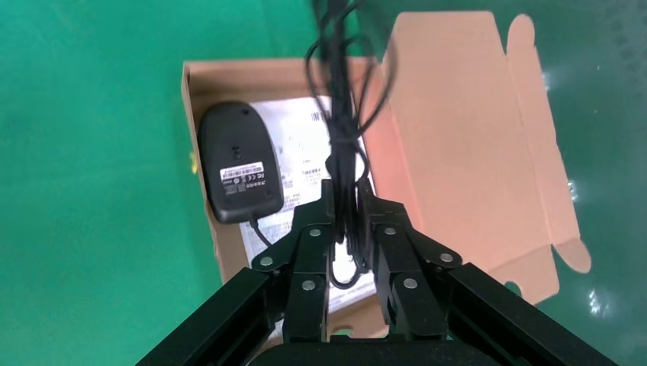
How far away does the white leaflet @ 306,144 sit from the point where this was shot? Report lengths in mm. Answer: approximately 333 millimetres
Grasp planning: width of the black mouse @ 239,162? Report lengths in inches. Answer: approximately 2.3 inches
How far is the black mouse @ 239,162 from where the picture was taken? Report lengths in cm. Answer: approximately 26.5 centimetres
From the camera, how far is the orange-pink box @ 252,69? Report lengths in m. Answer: approximately 0.276 metres
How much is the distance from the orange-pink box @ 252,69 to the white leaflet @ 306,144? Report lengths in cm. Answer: approximately 8.9 centimetres
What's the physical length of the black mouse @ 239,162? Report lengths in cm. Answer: approximately 10.0 centimetres
